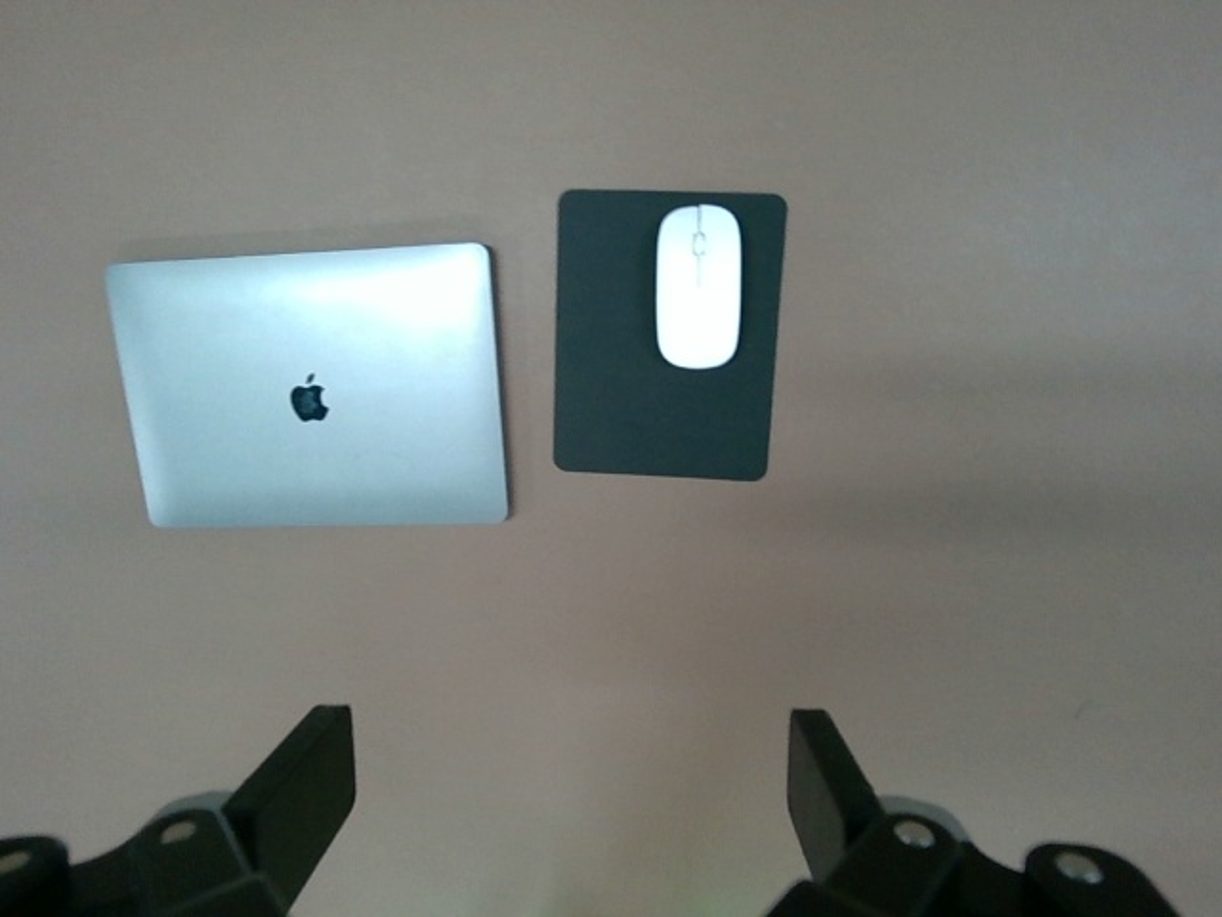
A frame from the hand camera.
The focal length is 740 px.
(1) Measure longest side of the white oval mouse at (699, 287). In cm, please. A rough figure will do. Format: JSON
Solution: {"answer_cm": 11}
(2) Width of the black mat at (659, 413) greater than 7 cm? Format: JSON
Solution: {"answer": true}
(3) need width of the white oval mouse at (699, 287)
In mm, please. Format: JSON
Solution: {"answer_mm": 61}
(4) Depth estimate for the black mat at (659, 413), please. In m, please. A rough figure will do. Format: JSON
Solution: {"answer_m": 0.57}
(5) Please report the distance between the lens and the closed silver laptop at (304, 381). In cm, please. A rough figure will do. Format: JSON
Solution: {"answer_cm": 58}
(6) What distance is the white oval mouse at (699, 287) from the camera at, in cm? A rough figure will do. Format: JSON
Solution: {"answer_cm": 52}
